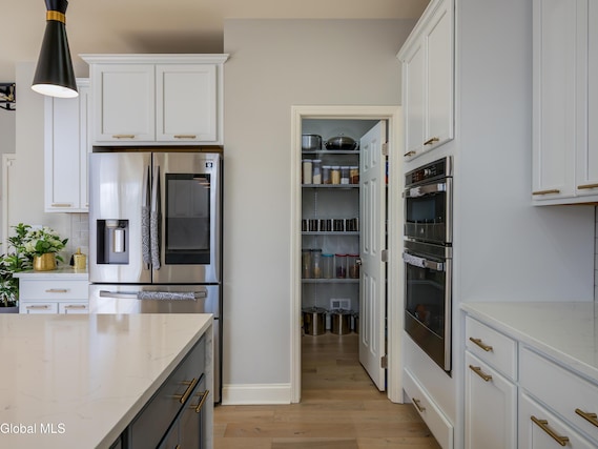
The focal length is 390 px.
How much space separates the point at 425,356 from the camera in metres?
2.30

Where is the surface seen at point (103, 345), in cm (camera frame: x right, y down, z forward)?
(-61, 38, 120)

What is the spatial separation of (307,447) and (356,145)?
3.12 meters

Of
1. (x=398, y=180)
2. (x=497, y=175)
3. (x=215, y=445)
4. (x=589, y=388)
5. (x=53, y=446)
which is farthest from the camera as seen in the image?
(x=398, y=180)

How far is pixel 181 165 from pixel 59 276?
4.31ft

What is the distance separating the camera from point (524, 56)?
1.85 metres

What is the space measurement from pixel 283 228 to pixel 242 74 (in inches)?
45.6

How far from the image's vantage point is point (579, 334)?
4.41 feet

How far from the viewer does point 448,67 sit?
1.92 metres

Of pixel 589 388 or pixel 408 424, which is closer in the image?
pixel 589 388

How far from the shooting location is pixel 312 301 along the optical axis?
4.66 m

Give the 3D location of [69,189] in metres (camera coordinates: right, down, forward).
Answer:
(-1.92, -0.29, 3.21)

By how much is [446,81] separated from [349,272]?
277cm

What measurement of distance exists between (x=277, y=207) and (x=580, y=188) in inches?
70.9

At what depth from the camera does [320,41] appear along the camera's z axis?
9.19 ft

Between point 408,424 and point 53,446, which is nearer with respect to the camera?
point 53,446

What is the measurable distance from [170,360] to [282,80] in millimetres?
2241

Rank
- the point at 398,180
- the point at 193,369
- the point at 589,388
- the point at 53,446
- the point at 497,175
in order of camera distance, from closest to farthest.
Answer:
the point at 53,446 < the point at 589,388 < the point at 193,369 < the point at 497,175 < the point at 398,180

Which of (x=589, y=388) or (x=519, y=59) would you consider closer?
(x=589, y=388)

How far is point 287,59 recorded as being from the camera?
2.80 metres

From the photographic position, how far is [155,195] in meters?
2.63

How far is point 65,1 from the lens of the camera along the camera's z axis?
1.42 metres

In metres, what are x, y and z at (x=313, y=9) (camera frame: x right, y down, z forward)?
(0.10, -1.48, 2.67)
